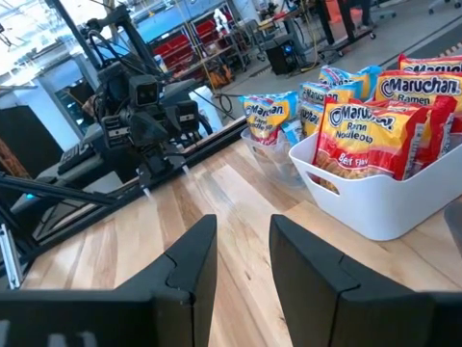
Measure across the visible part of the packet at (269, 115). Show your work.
Physical size ≈ 7.4 cm
Endpoints: (268, 94), (272, 143)
Size in pixels = √((272 − 268)² + (143 − 94)²) = 49 px
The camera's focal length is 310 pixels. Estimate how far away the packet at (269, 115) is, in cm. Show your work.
Depth = focal length × physical size / size in pixels = 310 × 7.4 / 49 = 46.8 cm
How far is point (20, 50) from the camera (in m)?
4.11
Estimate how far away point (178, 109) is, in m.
0.60
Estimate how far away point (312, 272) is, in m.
0.07
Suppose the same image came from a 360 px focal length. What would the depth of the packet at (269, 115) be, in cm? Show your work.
Depth = focal length × physical size / size in pixels = 360 × 7.4 / 49 = 54.4 cm
